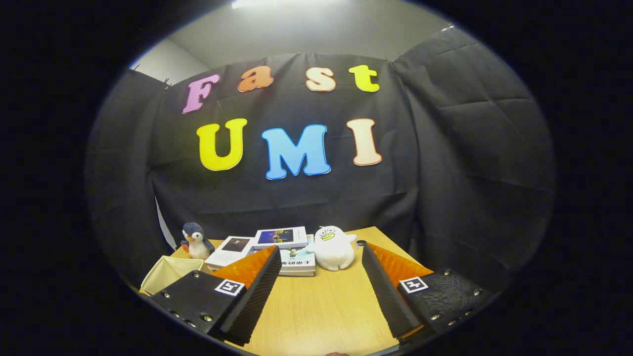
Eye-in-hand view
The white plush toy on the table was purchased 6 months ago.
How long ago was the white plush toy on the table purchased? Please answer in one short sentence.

The white plush toy was purchased 6 months ago.

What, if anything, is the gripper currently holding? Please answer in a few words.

Nothing; it is empty.

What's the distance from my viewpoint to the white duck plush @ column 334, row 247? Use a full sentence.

The white duck plush @ column 334, row 247 has a depth from the camera of 0.537 metres.

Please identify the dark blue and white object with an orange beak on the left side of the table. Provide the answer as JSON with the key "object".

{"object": "penguin plush toy"}

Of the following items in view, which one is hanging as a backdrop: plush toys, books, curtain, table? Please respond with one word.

Curtain

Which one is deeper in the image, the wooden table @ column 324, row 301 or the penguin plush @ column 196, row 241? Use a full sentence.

Of the penguin plush @ column 196, row 241 and the wooden table @ column 324, row 301, the more remote from the camera is the penguin plush.

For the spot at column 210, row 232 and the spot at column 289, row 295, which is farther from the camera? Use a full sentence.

Out of the spot at column 210, row 232 and the spot at column 289, row 295, the one further from the camera is the spot at column 210, row 232.

